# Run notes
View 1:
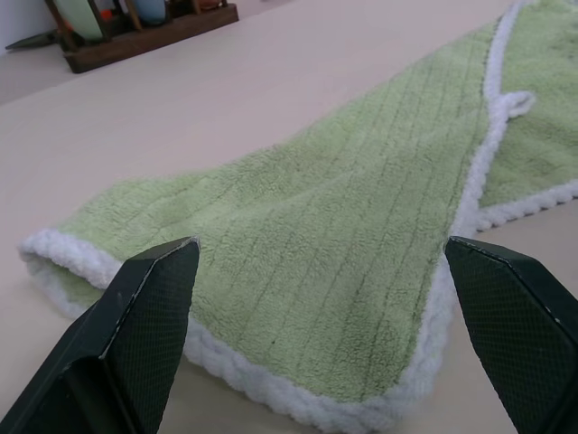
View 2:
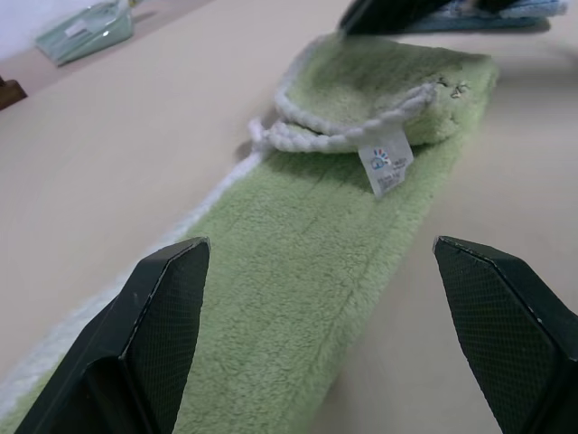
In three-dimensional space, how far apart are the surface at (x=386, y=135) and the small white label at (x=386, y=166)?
1.6cm
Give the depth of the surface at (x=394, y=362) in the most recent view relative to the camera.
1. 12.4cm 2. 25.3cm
1
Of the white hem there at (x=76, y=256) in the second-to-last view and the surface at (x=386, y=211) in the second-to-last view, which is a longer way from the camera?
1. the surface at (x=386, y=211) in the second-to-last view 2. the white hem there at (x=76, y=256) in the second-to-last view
1
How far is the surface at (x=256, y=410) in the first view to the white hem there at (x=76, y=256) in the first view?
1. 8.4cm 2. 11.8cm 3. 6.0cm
1
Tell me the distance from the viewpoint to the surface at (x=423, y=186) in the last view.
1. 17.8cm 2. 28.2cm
1
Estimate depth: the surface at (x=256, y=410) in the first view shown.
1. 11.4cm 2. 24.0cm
1
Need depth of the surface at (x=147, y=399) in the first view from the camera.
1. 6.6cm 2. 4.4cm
1
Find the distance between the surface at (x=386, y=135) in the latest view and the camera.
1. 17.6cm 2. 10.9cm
1
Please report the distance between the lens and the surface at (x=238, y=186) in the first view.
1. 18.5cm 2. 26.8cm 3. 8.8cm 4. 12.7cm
1
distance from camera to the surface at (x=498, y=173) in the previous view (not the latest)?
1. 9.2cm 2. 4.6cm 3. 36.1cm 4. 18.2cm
4
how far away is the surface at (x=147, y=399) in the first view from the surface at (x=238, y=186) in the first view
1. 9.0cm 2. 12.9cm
2
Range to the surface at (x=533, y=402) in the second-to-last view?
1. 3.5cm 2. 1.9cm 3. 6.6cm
3
